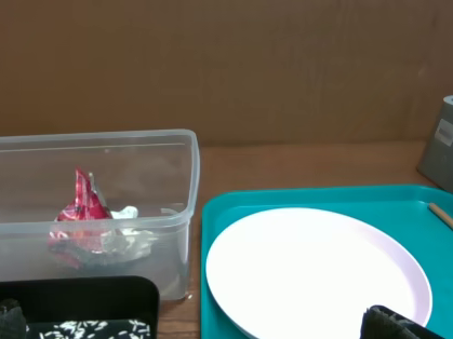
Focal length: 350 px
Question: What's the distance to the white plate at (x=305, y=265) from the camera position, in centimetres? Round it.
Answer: roughly 34 cm

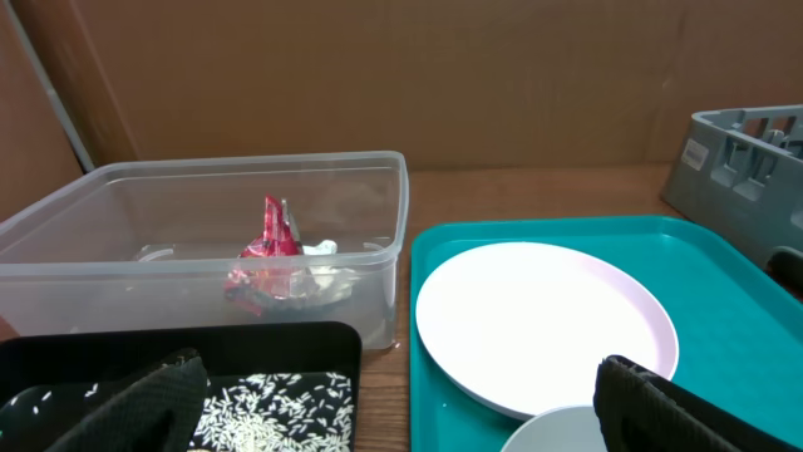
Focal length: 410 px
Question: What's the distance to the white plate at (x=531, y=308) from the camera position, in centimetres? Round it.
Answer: roughly 34 cm

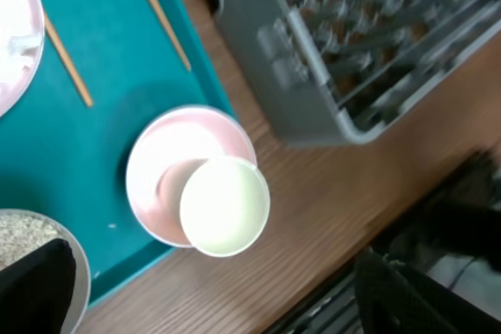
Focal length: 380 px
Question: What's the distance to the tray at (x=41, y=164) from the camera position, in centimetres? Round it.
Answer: roughly 32 cm

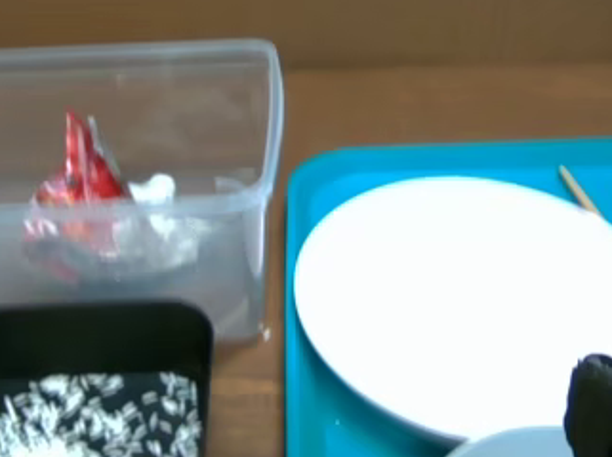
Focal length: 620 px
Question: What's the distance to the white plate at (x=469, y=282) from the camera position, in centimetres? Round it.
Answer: roughly 34 cm

